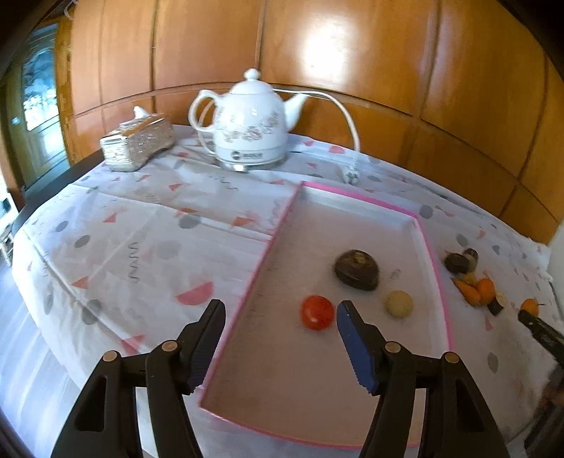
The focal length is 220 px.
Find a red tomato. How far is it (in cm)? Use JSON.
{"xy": [318, 314], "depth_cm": 15.8}
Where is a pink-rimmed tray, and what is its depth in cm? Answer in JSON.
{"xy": [282, 379], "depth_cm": 13.8}
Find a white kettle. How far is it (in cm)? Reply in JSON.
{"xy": [251, 124], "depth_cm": 32.4}
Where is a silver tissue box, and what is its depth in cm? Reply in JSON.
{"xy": [128, 147], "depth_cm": 33.9}
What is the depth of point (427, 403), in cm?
5.0
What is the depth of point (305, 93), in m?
0.402
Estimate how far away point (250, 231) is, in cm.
25.9
